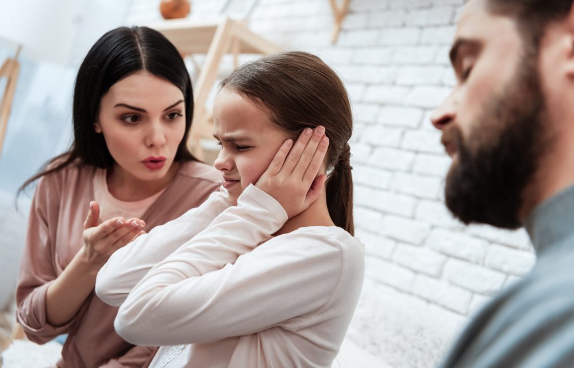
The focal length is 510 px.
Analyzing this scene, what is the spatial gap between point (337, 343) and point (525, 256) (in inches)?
34.8

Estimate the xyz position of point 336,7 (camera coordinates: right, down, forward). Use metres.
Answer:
(0.21, -0.73, 2.09)

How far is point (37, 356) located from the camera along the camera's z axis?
155 centimetres

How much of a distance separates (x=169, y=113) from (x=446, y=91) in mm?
978

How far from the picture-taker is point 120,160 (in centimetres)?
124

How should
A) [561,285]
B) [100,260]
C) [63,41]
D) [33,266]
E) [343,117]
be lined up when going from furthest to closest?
[63,41]
[33,266]
[100,260]
[343,117]
[561,285]

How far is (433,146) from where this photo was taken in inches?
68.2

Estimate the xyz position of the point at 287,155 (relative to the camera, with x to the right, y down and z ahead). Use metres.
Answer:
(0.00, -0.05, 0.82)

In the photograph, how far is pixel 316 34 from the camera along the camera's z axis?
2252 mm

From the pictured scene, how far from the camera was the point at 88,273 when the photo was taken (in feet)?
3.66

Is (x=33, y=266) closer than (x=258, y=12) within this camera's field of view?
Yes

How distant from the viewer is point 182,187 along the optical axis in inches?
50.9

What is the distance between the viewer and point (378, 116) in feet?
6.27

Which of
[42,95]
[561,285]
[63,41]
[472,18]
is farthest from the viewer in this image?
[42,95]

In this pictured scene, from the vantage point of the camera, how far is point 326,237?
2.56ft

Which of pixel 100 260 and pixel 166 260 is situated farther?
pixel 100 260

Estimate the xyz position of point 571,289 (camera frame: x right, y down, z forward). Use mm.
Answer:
(232, 86, 414)

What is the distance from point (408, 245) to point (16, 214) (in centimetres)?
238

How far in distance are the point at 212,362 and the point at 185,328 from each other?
0.33ft

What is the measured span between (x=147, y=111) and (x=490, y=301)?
909mm

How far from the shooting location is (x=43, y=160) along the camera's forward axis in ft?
10.4

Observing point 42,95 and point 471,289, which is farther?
point 42,95

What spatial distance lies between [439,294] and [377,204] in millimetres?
394
